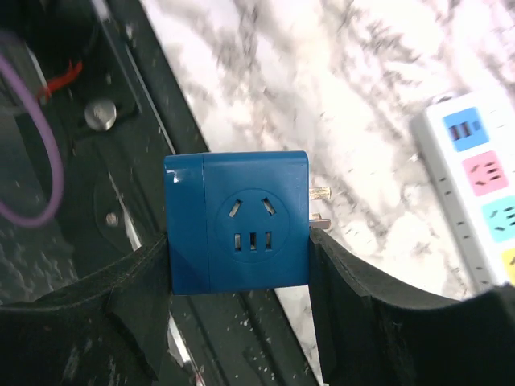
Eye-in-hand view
- How is the white power strip positioned relative to the camera? Give its x, y, z in cm, where the axes are x right, y down, z forward.
= [18.1, -5.5, 27.7]
- Where is the dark blue cube adapter located with respect to the camera? Answer as x, y, z in cm, with axes x right, y down, z forward.
= [-0.9, 0.4, 12.7]
